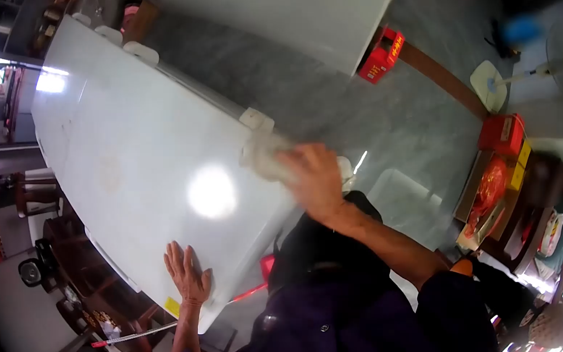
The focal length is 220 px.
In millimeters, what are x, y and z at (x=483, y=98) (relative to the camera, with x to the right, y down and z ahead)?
(1387, -516, 984)

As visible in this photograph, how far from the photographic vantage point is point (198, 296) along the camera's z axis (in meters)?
0.465

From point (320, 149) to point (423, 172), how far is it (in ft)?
4.151

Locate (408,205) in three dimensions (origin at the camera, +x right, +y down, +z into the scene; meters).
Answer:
(0.857, 0.211, 1.332)

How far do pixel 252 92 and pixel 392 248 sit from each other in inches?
44.52

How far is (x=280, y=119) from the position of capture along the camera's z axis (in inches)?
47.84

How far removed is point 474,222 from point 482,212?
8.6 cm

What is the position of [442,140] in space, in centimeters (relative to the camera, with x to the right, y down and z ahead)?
(103.8, -21.8, 115.0)

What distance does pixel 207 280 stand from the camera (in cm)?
48.4

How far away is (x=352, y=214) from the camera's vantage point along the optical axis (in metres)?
0.355

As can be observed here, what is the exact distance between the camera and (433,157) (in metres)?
1.208

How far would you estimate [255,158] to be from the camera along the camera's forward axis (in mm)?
383

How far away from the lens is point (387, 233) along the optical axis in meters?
0.341

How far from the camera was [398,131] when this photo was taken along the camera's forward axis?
3.922 ft

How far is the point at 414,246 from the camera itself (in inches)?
12.89

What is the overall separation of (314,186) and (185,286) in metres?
0.408

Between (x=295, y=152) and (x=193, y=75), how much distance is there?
1272 mm
